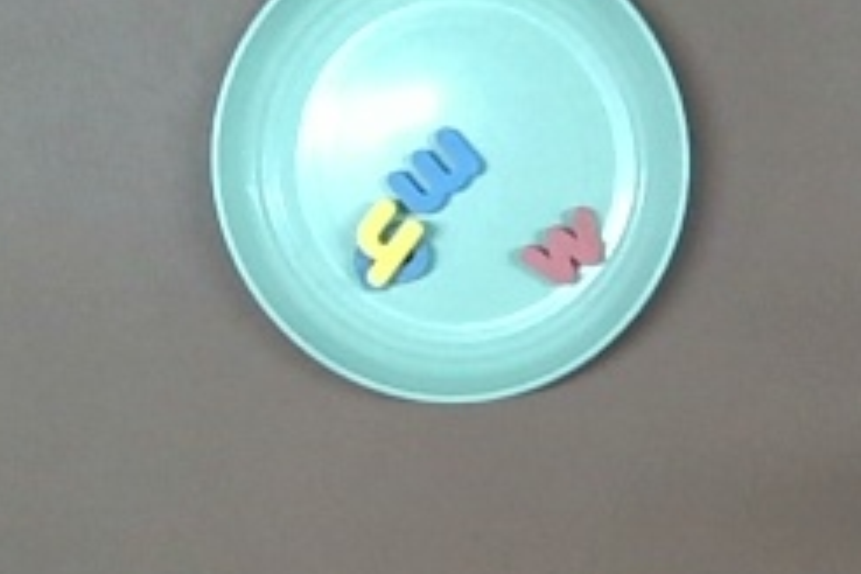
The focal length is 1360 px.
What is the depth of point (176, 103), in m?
0.588
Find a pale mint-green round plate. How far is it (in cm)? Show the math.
Location: (425, 29)
Opposite edges: (215, 161), (687, 161)
Span in pixels = 687 - 215 = 472 px
Actual span ≈ 19.8 cm
Depth = focal length · actual span / span in pixels = 1360 · 19.8 / 472 = 57.1 cm
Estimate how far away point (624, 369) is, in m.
0.600
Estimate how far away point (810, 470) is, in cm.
60.4
